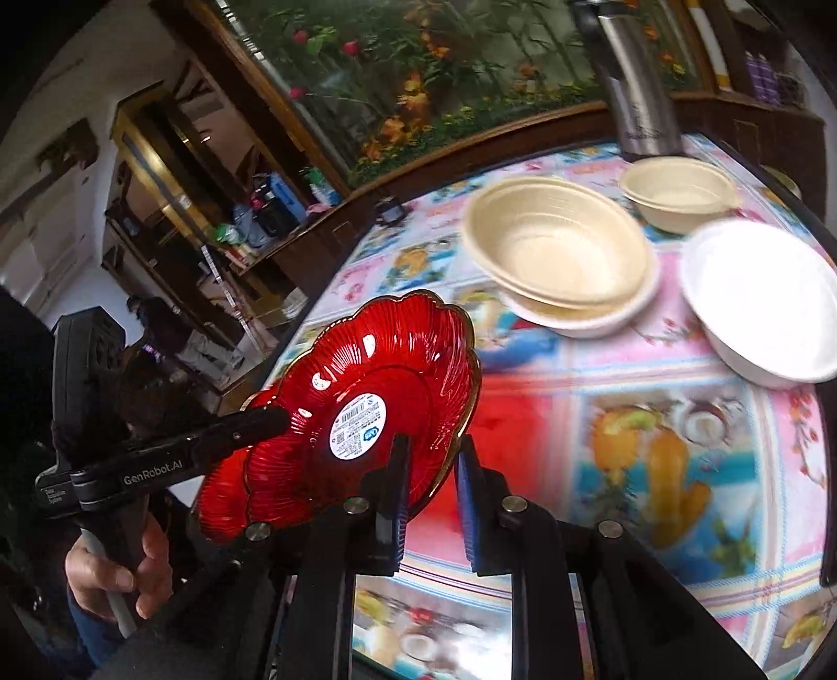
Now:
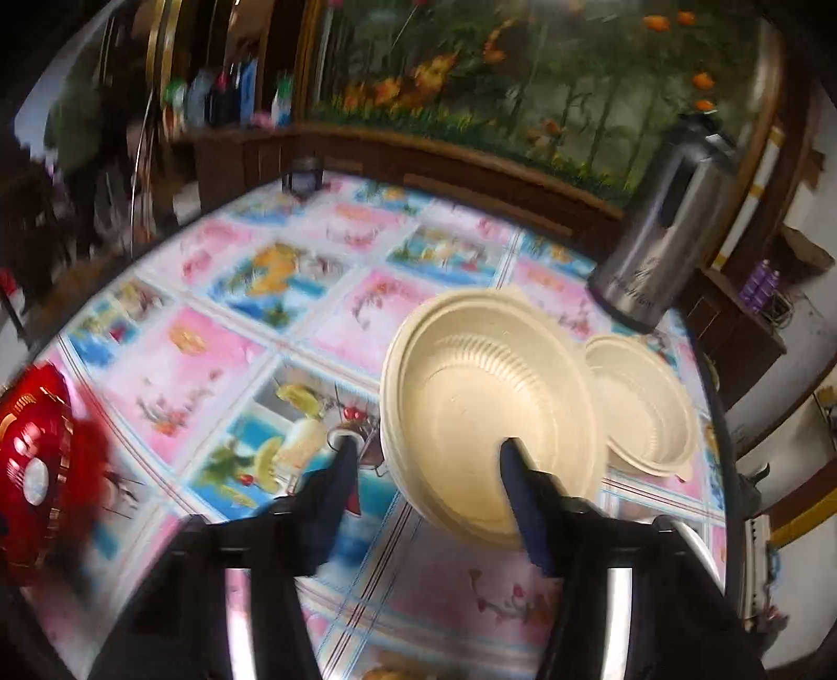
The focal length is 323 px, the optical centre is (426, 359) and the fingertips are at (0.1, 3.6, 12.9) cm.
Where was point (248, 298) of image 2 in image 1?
[408, 281]
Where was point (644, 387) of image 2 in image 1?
[689, 184]
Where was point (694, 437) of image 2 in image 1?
[743, 192]
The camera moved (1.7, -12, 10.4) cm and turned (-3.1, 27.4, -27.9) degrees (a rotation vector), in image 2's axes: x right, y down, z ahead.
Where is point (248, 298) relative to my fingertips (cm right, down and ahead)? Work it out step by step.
Match in image 1: (408, 281)
Lens distortion: large, but it has little effect on this depth
Corrected for the turn = (408, 281) rotated by (3.1, -27.4, 27.9) degrees = (293, 212)
Shift in y = 212 - 298 = -86 px
Pixels from centre = 212 - 359 = -147 px
Depth = (focal length × move down - pixels from centre × move ahead) / shift = (323 × (-12) - (-147) × 10.4) / (-86) = (-3876 - (-1528.8)) / (-86) = -2347.2 / (-86) = 27.3 cm
Right of the camera ≈ -17.3 cm
Down from the camera ≈ -5.9 cm
Offset = (right, down, depth) - fingertips = (-17.3, -5.9, 27.3) - (0.1, 3.6, 12.9) = (-17.4, -9.5, 14.4) cm
Is that point where the fingertips would close? no
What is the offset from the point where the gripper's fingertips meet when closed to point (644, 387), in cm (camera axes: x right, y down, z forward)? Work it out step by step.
Match in image 1: (689, 184)
Lens distortion: too large to triangulate
Depth ≈ 27.7 cm
Right of the camera ≈ 22.5 cm
Down from the camera ≈ 2.9 cm
Offset = (right, down, depth) - fingertips = (22.5, 2.9, 27.7) - (0.1, 3.6, 12.9) = (22.4, -0.7, 14.8) cm
Is that point where the fingertips would close? no
